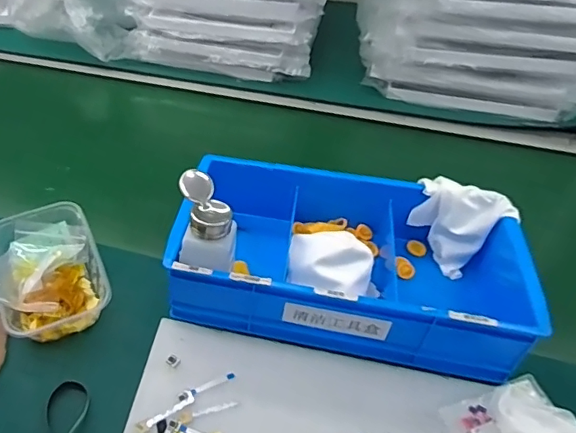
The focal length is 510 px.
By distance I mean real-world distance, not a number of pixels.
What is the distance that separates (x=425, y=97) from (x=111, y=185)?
2.009 feet

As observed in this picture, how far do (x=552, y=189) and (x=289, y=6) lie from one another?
0.513m

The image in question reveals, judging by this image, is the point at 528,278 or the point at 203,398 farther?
the point at 528,278

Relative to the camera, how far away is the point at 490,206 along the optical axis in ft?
2.062

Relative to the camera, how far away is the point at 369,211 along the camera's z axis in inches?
26.18

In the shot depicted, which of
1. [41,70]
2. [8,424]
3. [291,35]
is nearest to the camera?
[8,424]

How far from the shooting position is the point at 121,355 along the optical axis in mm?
512

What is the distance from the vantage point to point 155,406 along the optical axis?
475 mm

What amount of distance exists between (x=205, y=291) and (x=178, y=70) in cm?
56.0

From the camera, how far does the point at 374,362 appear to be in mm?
540

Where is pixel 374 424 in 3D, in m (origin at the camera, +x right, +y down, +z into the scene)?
(0.075, 0.192, 0.496)

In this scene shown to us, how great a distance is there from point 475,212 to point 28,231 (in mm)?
523

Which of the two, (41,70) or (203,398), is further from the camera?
(41,70)

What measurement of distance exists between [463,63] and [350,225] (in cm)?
34.9

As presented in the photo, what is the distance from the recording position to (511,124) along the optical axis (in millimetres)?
907

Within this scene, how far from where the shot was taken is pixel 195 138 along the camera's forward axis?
100.7cm

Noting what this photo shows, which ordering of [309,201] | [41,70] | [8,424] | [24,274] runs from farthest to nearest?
[41,70] > [309,201] > [24,274] > [8,424]

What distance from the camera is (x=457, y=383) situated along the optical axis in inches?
20.98

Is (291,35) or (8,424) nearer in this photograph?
(8,424)

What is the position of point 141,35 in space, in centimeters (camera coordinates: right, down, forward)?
(-26.6, -32.8, 89.2)

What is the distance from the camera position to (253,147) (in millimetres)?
992

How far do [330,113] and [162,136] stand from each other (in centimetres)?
33.4

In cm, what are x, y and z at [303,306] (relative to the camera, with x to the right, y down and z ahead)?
(1.1, 9.0, 52.5)
